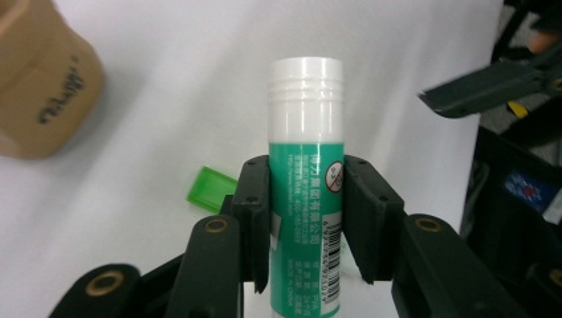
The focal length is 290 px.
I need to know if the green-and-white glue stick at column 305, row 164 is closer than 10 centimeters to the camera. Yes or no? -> yes
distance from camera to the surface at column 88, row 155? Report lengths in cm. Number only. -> 17.8
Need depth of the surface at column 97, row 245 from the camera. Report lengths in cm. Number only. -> 16.6
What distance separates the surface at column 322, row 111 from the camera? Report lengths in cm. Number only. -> 8.3
